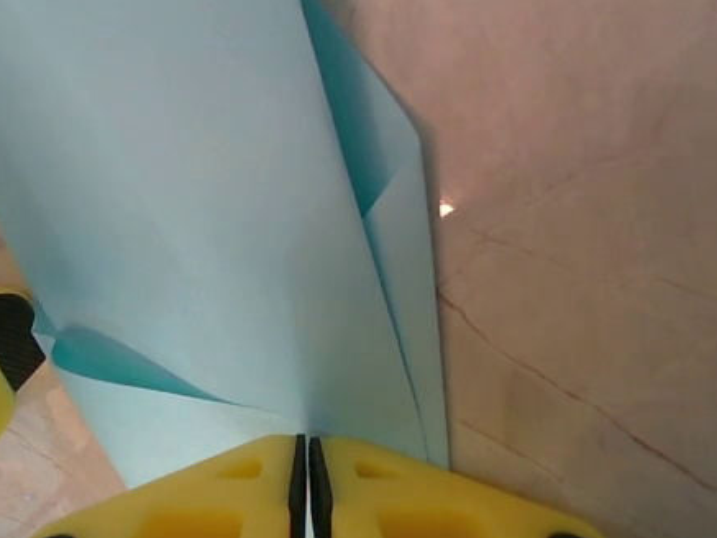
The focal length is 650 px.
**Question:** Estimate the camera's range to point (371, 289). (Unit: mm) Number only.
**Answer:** 74

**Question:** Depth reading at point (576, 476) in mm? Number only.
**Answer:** 71

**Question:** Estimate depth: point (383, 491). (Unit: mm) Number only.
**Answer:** 74

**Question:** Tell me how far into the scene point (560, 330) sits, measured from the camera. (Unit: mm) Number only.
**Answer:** 65

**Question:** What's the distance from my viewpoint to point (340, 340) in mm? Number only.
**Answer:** 81

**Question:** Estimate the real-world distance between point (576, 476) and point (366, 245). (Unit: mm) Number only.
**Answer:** 33

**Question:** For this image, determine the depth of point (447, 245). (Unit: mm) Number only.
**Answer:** 67

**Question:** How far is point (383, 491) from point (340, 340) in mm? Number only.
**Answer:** 18

